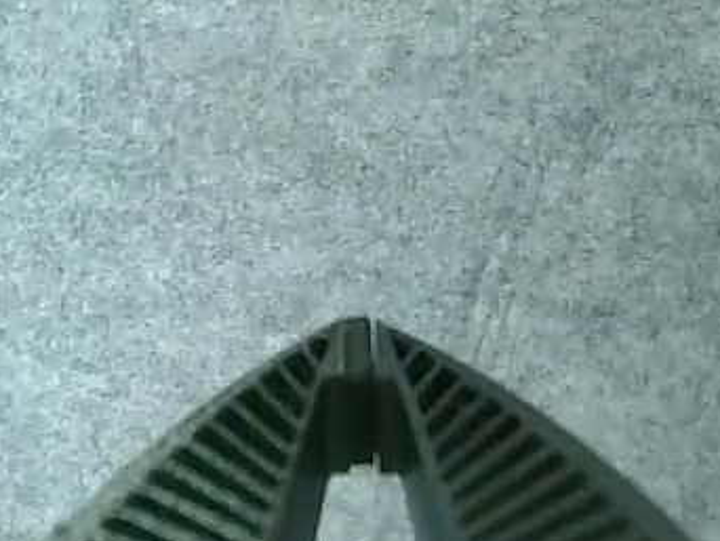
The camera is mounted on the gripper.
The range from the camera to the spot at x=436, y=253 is 32.3 centimetres.
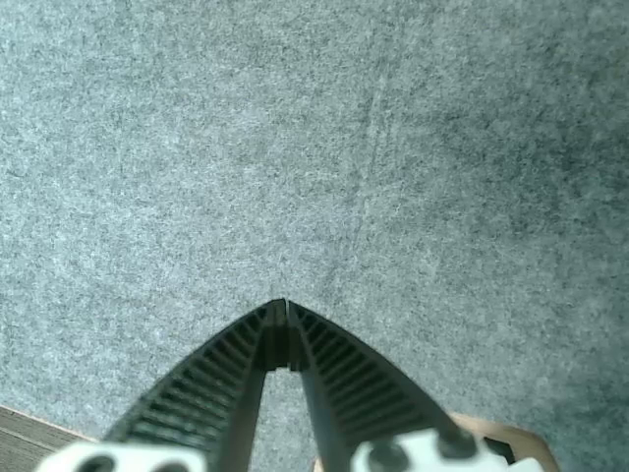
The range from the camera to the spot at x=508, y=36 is 21.4 centimetres.
